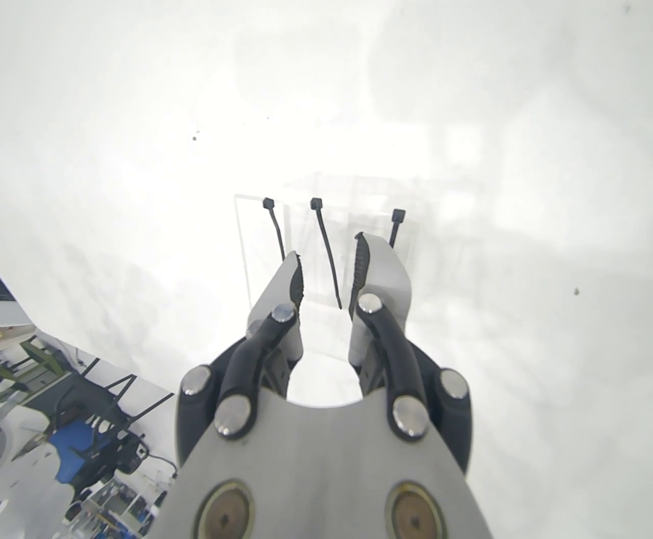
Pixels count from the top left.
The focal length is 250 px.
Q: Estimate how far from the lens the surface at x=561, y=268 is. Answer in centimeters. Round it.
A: It's about 12 centimeters away.
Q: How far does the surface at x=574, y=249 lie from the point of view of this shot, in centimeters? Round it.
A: Somewhere near 11 centimeters.
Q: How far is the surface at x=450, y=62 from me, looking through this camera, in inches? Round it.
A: Around 4 inches.
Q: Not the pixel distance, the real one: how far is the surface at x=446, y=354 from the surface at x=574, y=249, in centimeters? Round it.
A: I get 10 centimeters.
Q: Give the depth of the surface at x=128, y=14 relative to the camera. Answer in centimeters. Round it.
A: 13 centimeters, roughly.
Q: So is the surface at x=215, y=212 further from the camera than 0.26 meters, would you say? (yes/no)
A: No
